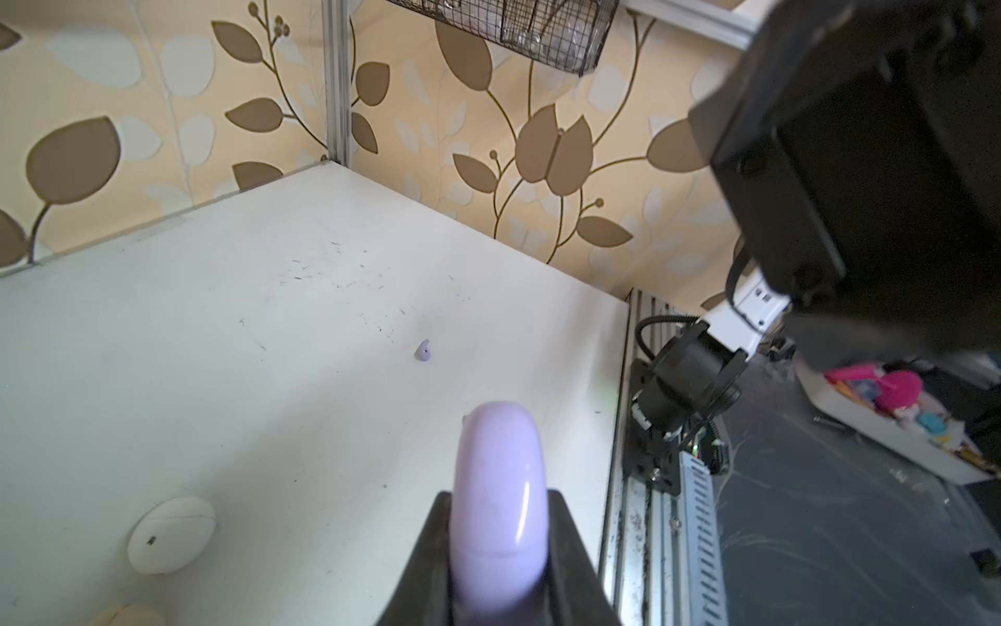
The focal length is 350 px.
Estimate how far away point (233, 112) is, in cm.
57.4
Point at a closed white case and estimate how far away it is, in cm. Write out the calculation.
Position in the image: (171, 533)
Edge pixels: (149, 510), (192, 560)
Size in pixels = sqrt((192 - 149)**2 + (560 - 510)**2) = 66 px
Physical size ~ 5.0 cm
Depth = focal length * physical size / size in pixels = 350 * 5.0 / 66 = 26.5 cm
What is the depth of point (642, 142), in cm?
60.2
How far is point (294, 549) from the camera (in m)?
0.291
